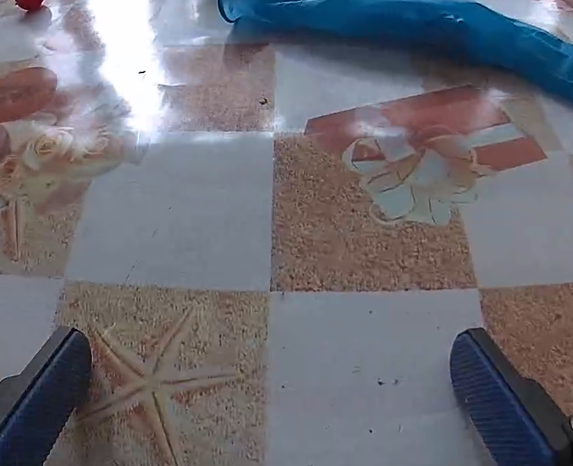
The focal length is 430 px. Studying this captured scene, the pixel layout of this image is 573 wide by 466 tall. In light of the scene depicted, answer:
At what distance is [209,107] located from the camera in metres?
0.168

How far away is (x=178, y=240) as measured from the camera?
0.440 feet

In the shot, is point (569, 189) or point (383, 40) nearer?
point (569, 189)

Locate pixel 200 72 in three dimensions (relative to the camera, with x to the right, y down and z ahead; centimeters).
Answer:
(-3.8, -7.3, 18.2)

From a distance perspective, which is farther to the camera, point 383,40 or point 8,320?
point 383,40

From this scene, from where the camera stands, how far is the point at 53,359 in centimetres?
9.0

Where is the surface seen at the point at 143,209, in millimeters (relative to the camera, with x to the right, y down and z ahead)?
(-48, -8, 140)

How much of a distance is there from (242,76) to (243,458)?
0.497ft

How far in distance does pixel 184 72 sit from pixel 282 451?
0.524 feet

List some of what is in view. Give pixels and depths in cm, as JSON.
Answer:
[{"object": "table", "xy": [211, 224], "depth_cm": 13.8}, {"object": "blue glove", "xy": [406, 15], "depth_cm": 18.5}]

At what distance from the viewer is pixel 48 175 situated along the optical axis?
0.146 m

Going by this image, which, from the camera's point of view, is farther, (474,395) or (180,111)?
(180,111)

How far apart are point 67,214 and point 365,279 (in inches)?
4.07

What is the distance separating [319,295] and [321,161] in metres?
0.053

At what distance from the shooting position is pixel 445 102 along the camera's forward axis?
17.7cm

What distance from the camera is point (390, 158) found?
15.6 cm

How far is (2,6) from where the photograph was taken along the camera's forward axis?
0.233 meters

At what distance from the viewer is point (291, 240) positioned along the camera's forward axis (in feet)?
0.446
